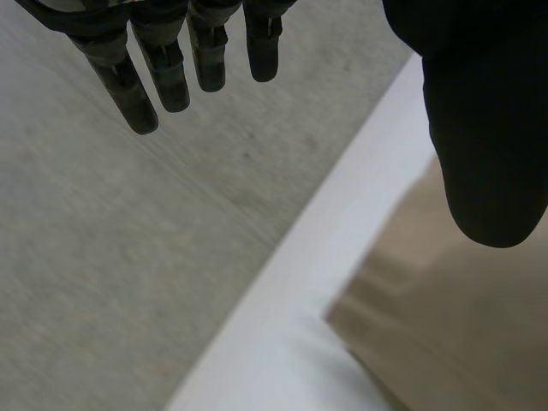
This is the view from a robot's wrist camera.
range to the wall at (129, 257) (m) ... 0.537
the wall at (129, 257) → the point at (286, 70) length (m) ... 0.464
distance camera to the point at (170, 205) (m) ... 0.569
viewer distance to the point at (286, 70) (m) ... 0.682
